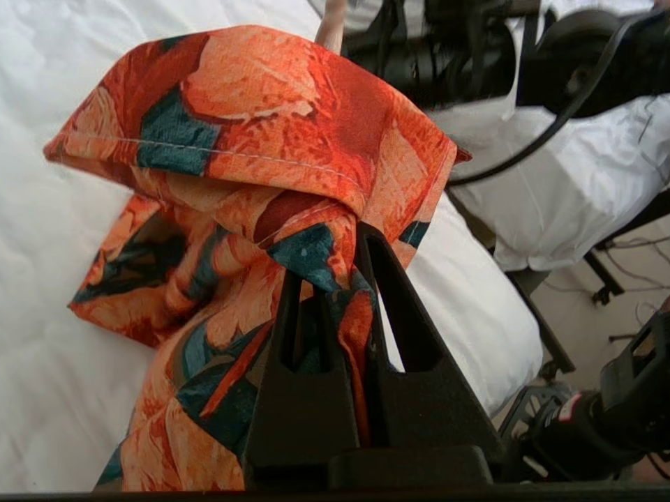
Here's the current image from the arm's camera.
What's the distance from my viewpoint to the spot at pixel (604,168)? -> Roughly 113 cm.
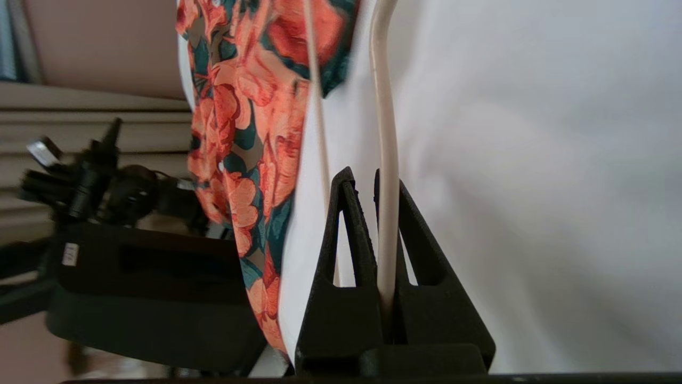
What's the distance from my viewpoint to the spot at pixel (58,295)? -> Roughly 35 cm.
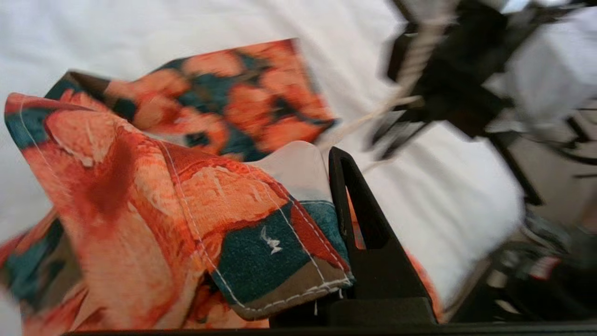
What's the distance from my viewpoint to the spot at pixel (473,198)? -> Roughly 50 cm.
